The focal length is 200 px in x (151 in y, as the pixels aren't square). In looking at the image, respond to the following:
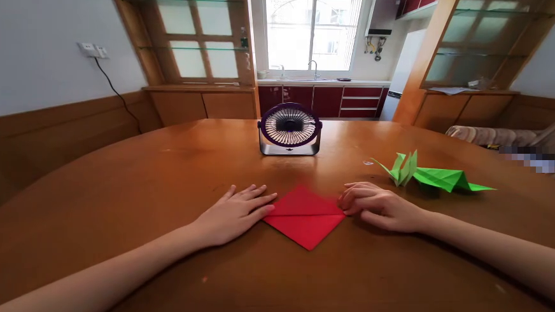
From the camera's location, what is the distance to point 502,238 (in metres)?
0.217

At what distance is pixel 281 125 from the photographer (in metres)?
0.515

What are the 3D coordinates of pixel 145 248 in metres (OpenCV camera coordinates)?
(-0.141, 0.134, 0.232)

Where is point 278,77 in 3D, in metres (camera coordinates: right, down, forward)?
(0.028, -1.579, 3.106)

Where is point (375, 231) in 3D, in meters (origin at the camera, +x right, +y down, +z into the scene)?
(0.143, 0.147, 0.283)

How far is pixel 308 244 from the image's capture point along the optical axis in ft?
0.895

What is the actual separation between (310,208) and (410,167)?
0.220 meters

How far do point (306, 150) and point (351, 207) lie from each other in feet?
0.955

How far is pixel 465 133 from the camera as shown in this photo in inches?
53.11

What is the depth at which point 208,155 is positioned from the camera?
561 millimetres

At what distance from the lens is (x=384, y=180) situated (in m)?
0.419

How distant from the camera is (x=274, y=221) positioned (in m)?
0.309

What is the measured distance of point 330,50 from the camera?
3437mm

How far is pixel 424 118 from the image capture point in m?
1.651

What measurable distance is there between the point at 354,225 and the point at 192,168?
37.8 centimetres

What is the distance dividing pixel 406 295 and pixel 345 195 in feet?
0.552
